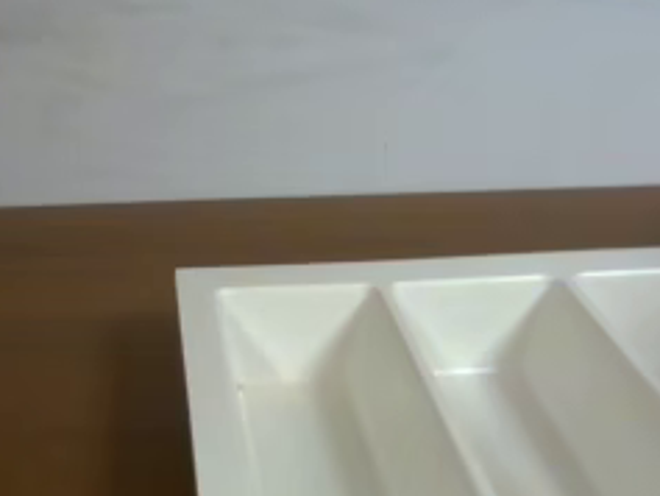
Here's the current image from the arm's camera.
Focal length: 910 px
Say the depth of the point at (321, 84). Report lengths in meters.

It's 0.589m away.

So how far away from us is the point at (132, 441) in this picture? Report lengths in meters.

I'd estimate 0.379m.

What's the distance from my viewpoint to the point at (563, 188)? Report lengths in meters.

Its depth is about 0.645m.

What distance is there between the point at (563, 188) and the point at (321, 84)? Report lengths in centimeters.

Close to 17.7cm.

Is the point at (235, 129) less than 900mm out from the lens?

Yes

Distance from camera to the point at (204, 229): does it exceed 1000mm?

No

